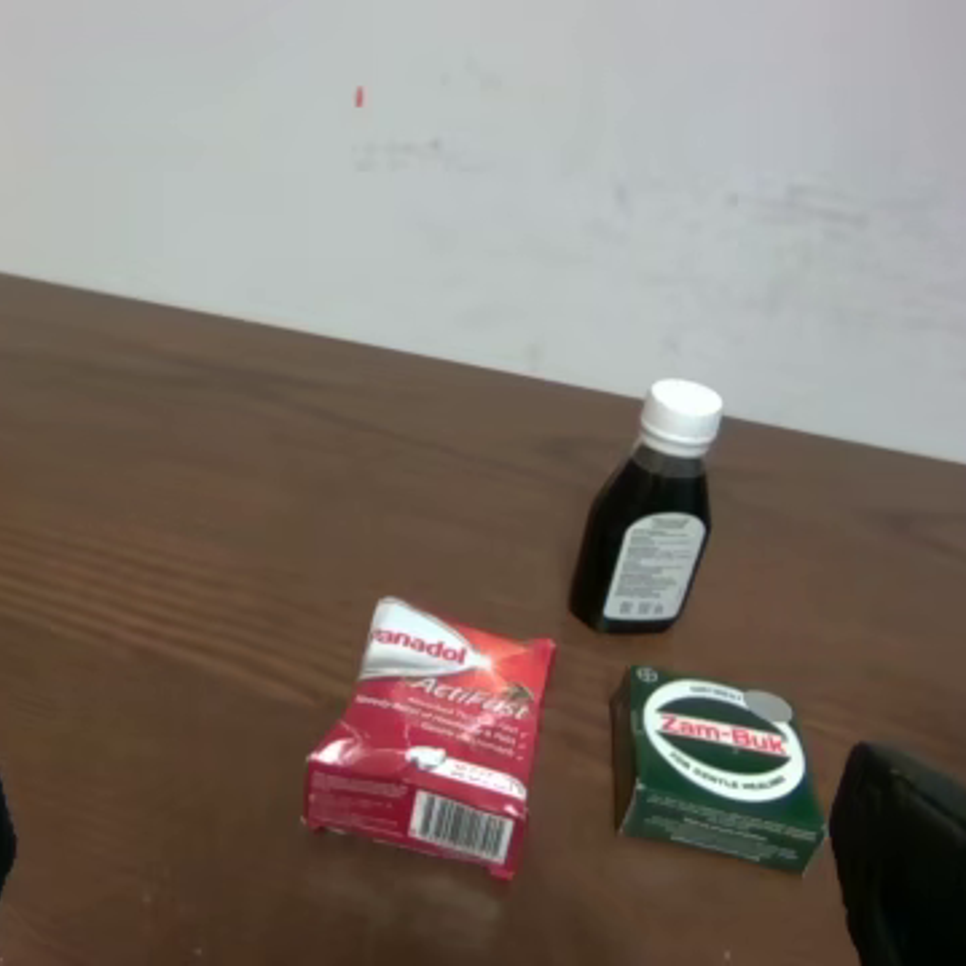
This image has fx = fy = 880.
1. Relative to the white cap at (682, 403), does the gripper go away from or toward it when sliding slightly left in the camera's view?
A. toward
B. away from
B.
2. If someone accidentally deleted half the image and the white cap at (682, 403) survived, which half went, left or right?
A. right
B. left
B.
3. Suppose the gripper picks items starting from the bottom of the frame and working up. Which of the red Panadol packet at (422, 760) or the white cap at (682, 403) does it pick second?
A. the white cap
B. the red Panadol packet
A.
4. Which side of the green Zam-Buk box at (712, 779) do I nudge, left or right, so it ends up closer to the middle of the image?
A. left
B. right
B.
